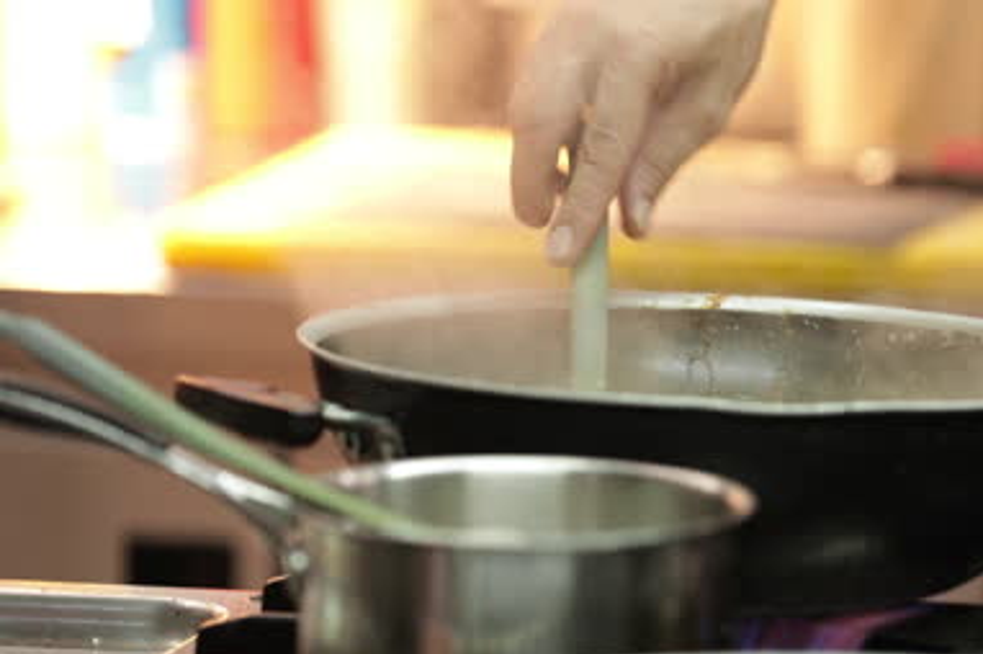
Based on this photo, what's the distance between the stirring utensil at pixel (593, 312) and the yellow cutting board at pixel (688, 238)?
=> around 0.83 metres
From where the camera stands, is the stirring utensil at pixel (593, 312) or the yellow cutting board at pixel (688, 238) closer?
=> the stirring utensil
